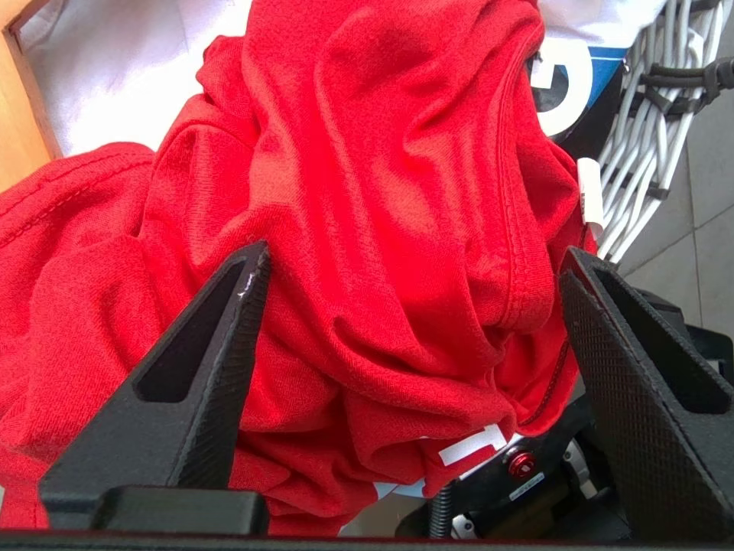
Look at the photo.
- point (458, 138) depth (from camera): 152 mm
- point (232, 86) distance from viewpoint: 157 mm
- estimated depth of point (325, 406): 146 mm
- point (243, 266) camera distance: 113 mm
- sensor-to-point (681, 287) distance: 819 mm
- more remote of point (434, 248) and point (576, 259): point (434, 248)
